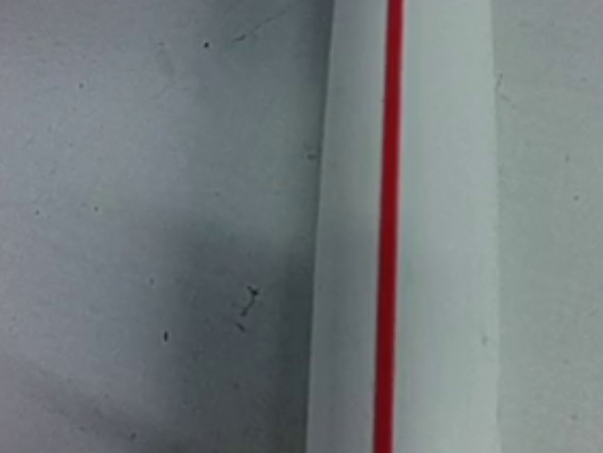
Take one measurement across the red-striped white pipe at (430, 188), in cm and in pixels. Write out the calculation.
Physical span ≈ 2.6 cm
Endpoints: (321, 188), (495, 188)
Apparent span = 495 − 321 = 174 px
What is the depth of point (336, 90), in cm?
11.6
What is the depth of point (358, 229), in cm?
10.2
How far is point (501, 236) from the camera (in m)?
0.113
